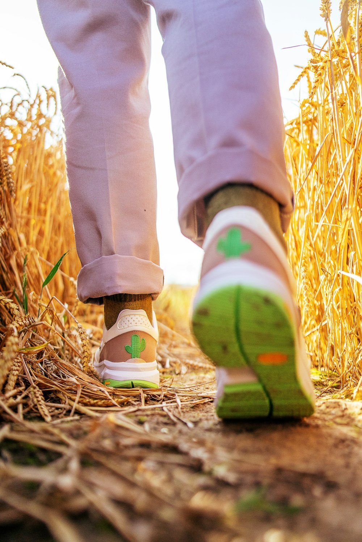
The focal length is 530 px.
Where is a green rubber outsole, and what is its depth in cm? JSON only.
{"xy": [255, 348], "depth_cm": 48.6}
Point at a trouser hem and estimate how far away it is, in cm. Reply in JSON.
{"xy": [226, 174], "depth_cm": 52.4}
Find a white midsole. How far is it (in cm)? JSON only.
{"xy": [264, 283], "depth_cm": 46.6}
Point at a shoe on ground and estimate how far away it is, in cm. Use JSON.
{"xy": [251, 320], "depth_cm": 47.3}
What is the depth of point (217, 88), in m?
0.539
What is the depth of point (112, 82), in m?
0.766
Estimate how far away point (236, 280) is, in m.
0.468
